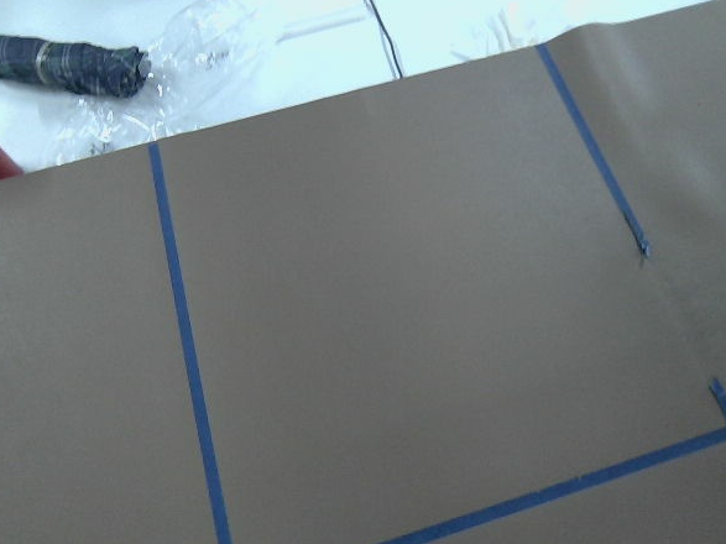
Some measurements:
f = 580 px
If I'm looking through this camera, how far away is the point at [669, 195]?
Options: 2.044 m | 1.040 m | 0.530 m | 4.015 m
0.530 m
Check whether the point at [256, 529] lies at a greater depth than the point at [534, 10].
Options: Yes | No
No
The point at [38, 74] to the point at [669, 195], how far?
Options: 0.439 m | 0.699 m
0.699 m
Identify whichever of the point at [38, 74] and the point at [222, 293] lies farther from the camera.
Options: the point at [222, 293] | the point at [38, 74]
the point at [38, 74]
Is the point at [443, 94] less than 1 m out from the lens?
Options: Yes | No
Yes
Distance of the point at [684, 327] from the lens?
Options: 0.130 m | 0.482 m | 0.067 m | 0.250 m
0.482 m
